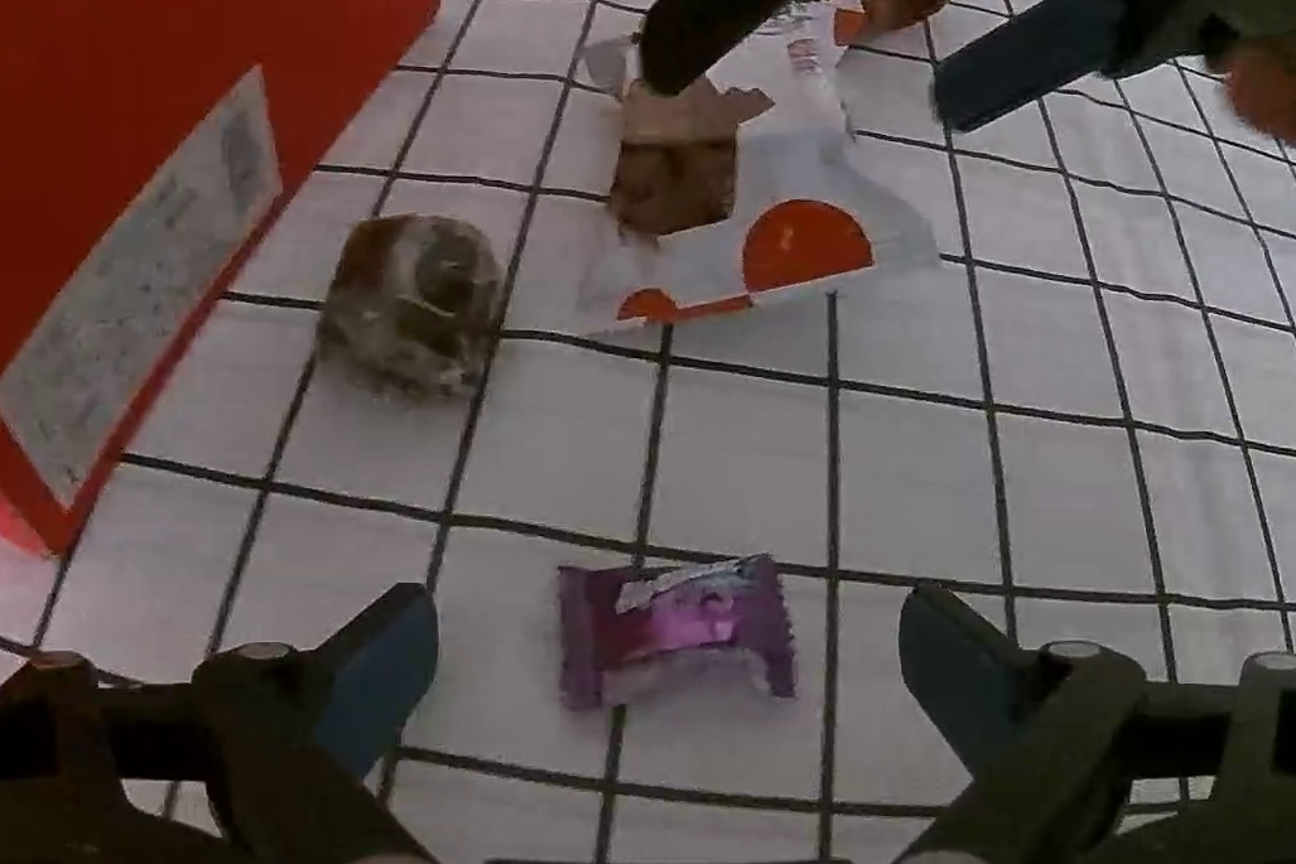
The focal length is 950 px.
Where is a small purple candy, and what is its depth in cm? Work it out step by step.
Position in the image: (632, 628)
Endpoints: (563, 639), (790, 627)
Span in the image = √((790 − 563)² + (639 − 627)²) = 227 px
Physical span ≈ 4.0 cm
Depth = focal length × physical span ÷ span in the image = 950 × 4.0 ÷ 227 = 16.7 cm
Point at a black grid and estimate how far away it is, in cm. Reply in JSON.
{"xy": [1249, 384], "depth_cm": 22.3}
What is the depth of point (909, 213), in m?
0.191
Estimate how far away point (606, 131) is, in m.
0.247
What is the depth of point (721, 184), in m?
0.194
